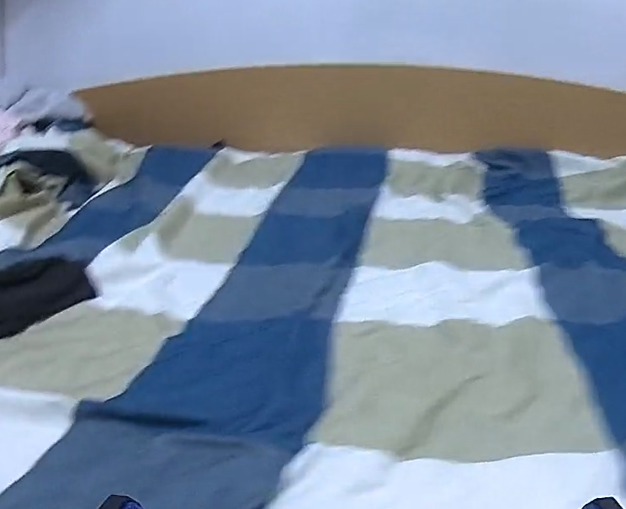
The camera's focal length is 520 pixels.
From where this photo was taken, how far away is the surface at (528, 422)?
The depth is 11.2 inches.

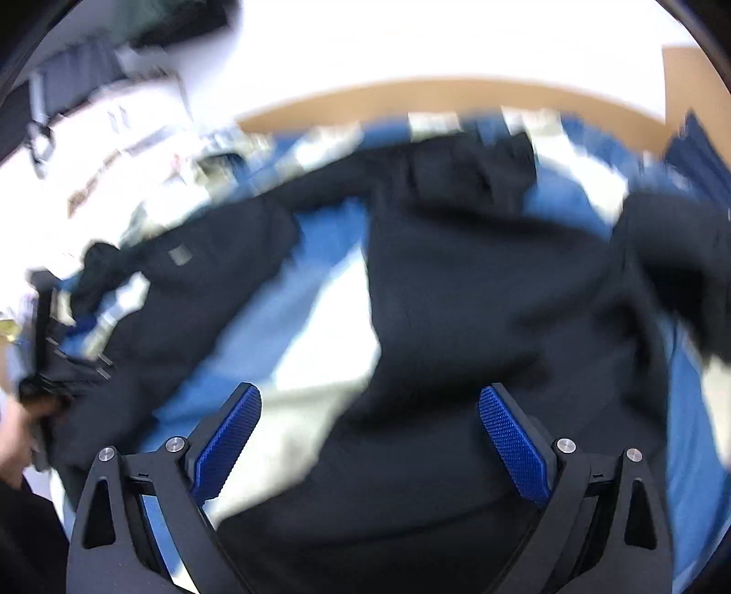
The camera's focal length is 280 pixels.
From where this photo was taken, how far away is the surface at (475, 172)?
The depth is 12.9 inches.

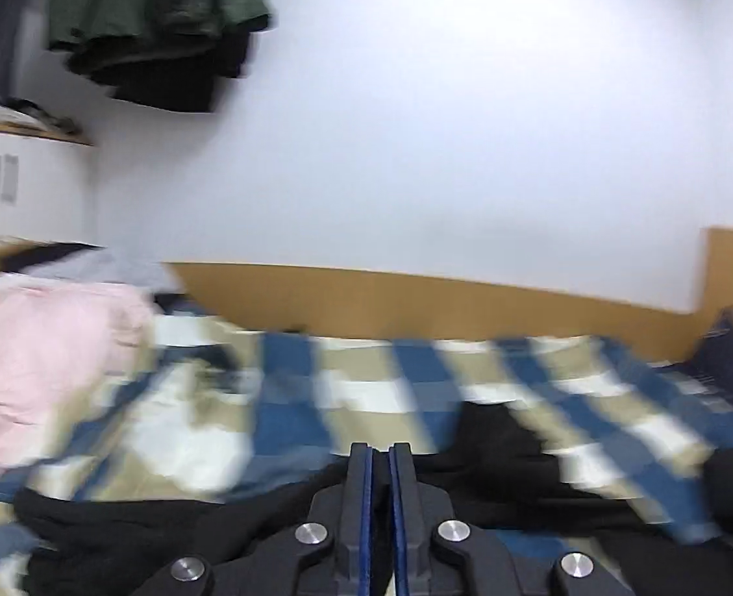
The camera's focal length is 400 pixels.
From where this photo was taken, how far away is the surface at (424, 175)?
The depth is 43.0 inches.

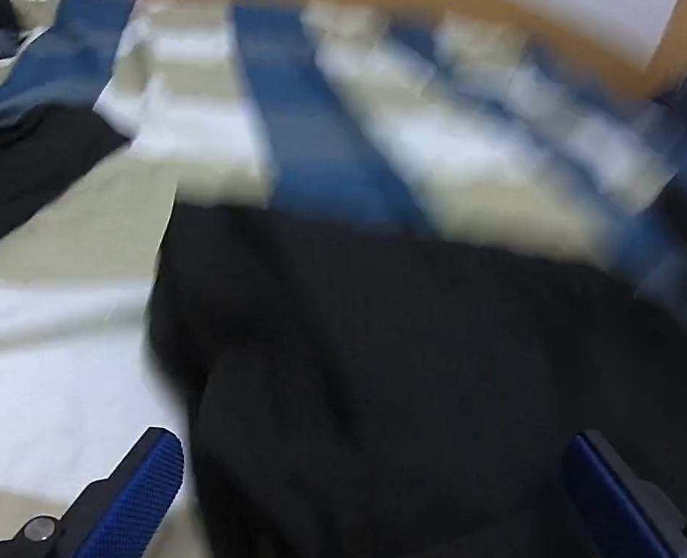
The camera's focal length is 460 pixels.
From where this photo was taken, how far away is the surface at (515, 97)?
The depth is 28.9 inches.

